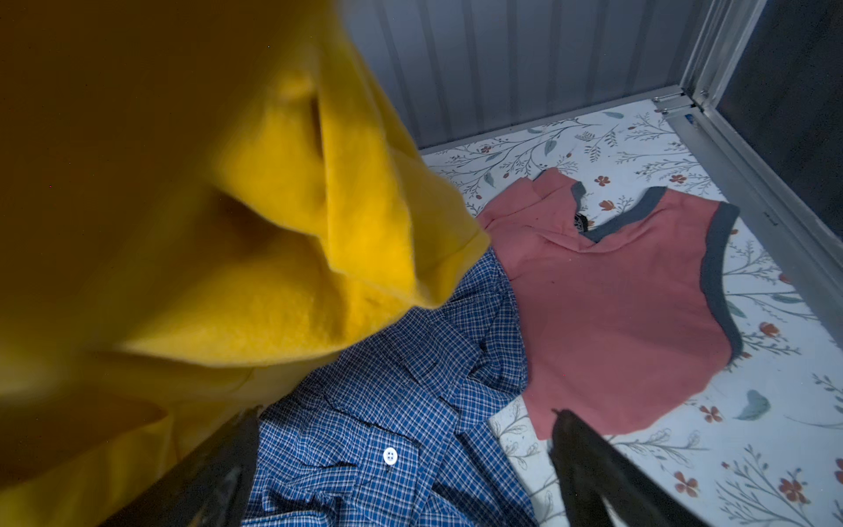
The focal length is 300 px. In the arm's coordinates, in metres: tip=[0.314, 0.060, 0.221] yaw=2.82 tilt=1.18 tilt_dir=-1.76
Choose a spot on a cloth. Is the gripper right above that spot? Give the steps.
Cloth: at (411, 392)
Where the gripper would land: (477, 479)
Error right in the picture ≈ -0.050 m
Error up in the picture ≈ 0.064 m
Picture right, in the arm's axes = (cos(yaw), sin(yaw)) = (cos(2.82), sin(2.82)) = (-0.949, 0.316)
Picture up, in the arm's axes = (-sin(yaw), cos(yaw)) = (-0.316, -0.949)
Move = error right · picture right + error up · picture up = -0.050 · (-0.949, 0.316) + 0.064 · (-0.316, -0.949) = (0.027, -0.077) m
Target = tip + move = (0.314, 0.060) + (0.027, -0.077) = (0.341, -0.017) m
Distance to move = √(0.027² + (-0.077)²) = 0.082 m
Lined up (within 0.02 m)? 0.082 ≥ 0.02, so no
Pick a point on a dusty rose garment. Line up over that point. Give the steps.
Dusty rose garment: at (630, 333)
Where the gripper would land: (477, 479)
Error right in the picture ≈ 0.149 m
Error up in the picture ≈ 0.092 m
Picture right, in the arm's axes = (cos(yaw), sin(yaw)) = (cos(2.82), sin(2.82)) = (-0.949, 0.316)
Picture up, in the arm's axes = (-sin(yaw), cos(yaw)) = (-0.316, -0.949)
Move = error right · picture right + error up · picture up = 0.149 · (-0.949, 0.316) + 0.092 · (-0.316, -0.949) = (-0.170, -0.040) m
Target = tip + move = (0.314, 0.060) + (-0.170, -0.040) = (0.144, 0.020) m
Distance to move = √((-0.170)² + (-0.040)²) = 0.175 m
Lined up to begin with (within 0.02 m)? 0.175 ≥ 0.02, so no
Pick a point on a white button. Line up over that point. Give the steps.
White button: at (390, 456)
Where the gripper would land: (477, 479)
Error right in the picture ≈ -0.071 m
Error up in the picture ≈ 0.017 m
Picture right, in the arm's axes = (cos(yaw), sin(yaw)) = (cos(2.82), sin(2.82)) = (-0.949, 0.316)
Picture up, in the arm's axes = (-sin(yaw), cos(yaw)) = (-0.316, -0.949)
Move = error right · picture right + error up · picture up = -0.071 · (-0.949, 0.316) + 0.017 · (-0.316, -0.949) = (0.062, -0.039) m
Target = tip + move = (0.314, 0.060) + (0.062, -0.039) = (0.376, 0.021) m
Distance to move = √(0.062² + (-0.039)²) = 0.073 m
Lined up to begin with (within 0.02 m)? 0.073 ≥ 0.02, so no
